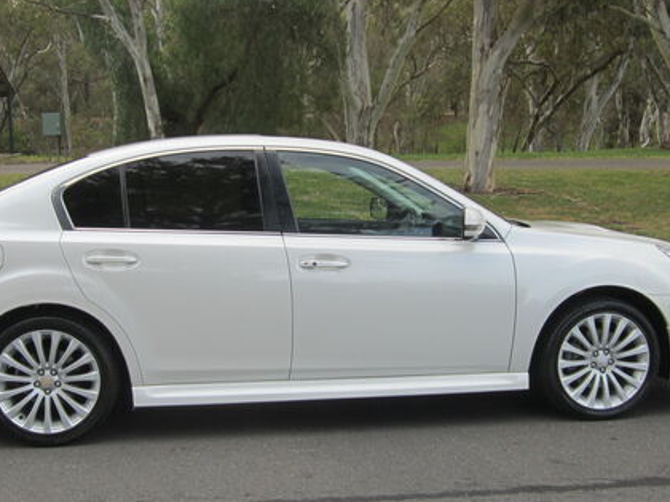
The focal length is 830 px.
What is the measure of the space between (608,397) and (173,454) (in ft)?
8.32

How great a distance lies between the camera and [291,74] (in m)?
26.2

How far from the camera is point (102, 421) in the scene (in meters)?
4.79

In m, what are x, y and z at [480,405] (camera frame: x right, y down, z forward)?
(0.92, 0.98, 5.30)

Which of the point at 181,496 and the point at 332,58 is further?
the point at 332,58

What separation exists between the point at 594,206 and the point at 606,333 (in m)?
10.0

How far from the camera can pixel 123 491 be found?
392 cm

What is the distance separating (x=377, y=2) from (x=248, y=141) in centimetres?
2322

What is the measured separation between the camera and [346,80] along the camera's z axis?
22.8 metres

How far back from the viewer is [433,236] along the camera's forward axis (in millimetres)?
4813

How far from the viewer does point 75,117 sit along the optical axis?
5284 centimetres

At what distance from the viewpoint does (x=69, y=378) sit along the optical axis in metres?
4.38

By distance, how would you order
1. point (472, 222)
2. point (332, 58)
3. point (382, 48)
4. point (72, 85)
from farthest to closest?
point (72, 85) > point (382, 48) > point (332, 58) > point (472, 222)

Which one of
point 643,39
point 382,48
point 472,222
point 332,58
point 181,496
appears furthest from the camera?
point 382,48

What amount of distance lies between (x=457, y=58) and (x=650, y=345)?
38.5 m

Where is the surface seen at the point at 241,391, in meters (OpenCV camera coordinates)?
(-0.51, 0.77, 4.54)

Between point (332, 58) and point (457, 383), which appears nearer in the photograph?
point (457, 383)

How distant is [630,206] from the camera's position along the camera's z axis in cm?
1439

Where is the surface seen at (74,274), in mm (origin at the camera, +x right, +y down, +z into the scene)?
(-1377, 126, 4327)

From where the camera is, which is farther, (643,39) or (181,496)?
(643,39)

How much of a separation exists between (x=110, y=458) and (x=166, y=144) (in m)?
1.77

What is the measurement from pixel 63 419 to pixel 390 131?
5254cm

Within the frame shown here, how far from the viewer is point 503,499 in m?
3.89
